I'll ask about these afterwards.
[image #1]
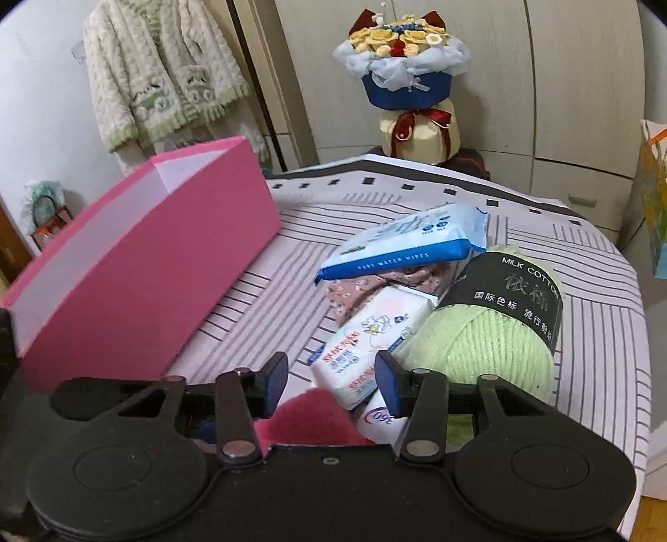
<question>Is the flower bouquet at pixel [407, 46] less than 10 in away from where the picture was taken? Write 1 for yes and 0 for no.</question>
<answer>0</answer>
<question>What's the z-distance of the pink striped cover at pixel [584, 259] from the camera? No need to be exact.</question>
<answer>~9 in</answer>
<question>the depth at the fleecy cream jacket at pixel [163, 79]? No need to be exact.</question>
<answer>~29 in</answer>
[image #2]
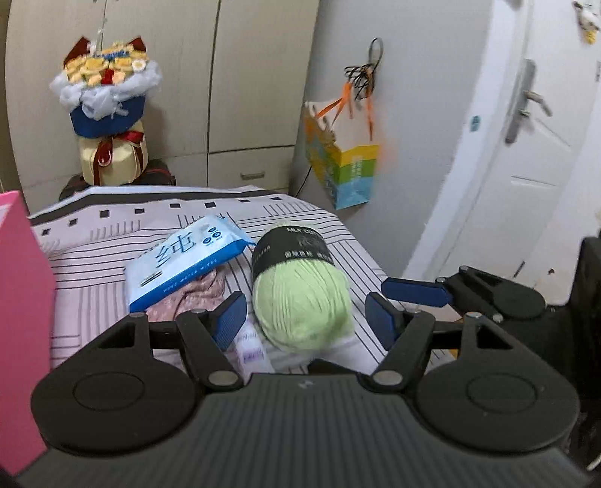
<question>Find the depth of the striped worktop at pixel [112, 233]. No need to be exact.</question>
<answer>~12 in</answer>
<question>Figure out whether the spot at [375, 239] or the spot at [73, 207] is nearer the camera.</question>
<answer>the spot at [73, 207]</answer>
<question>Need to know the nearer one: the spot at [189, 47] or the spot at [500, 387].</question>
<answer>the spot at [500, 387]</answer>
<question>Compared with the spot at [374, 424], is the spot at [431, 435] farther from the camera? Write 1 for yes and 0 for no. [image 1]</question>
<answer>0</answer>
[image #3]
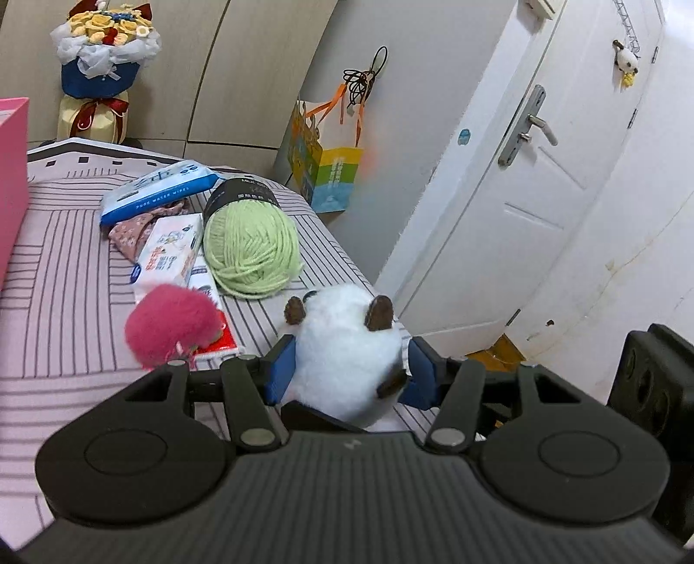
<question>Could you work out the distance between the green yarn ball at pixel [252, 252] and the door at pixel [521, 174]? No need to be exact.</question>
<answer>~30 in</answer>
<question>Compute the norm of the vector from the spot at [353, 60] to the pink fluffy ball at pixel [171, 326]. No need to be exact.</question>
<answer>~36 in</answer>
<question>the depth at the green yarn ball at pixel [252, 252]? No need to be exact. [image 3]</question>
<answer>~9 in</answer>
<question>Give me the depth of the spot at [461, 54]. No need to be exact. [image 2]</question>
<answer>~16 in</answer>
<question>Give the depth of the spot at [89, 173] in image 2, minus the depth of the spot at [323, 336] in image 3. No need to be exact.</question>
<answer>16 in</answer>
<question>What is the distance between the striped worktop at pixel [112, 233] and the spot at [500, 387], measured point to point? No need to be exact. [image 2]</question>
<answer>~15 in</answer>
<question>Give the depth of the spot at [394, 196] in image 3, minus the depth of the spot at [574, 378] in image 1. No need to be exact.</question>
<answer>22 in</answer>
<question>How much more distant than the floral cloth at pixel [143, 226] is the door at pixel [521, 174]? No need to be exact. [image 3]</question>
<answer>~20 in</answer>
